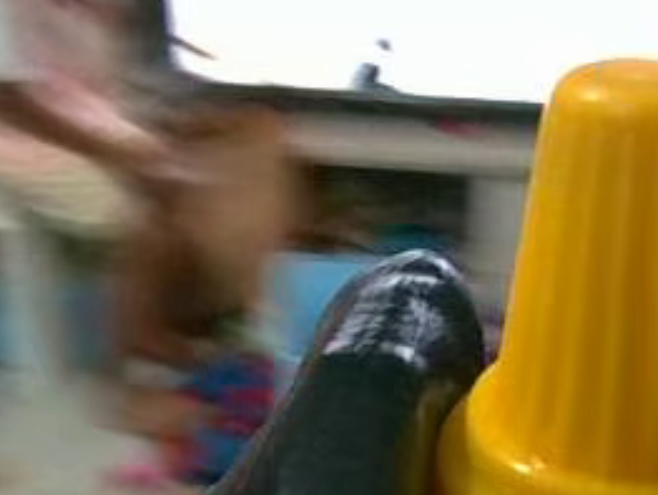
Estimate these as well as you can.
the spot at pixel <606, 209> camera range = 6.4 centimeters.
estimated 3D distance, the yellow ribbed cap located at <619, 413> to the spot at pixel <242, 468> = 3.3 centimeters.
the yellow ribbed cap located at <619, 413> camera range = 6.2 centimeters.
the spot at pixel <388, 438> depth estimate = 7.0 centimeters.
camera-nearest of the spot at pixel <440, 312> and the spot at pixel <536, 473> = The spot at pixel <536, 473>.
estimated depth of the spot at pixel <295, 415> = 7.7 centimeters.
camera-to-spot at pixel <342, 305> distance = 10.9 centimeters.
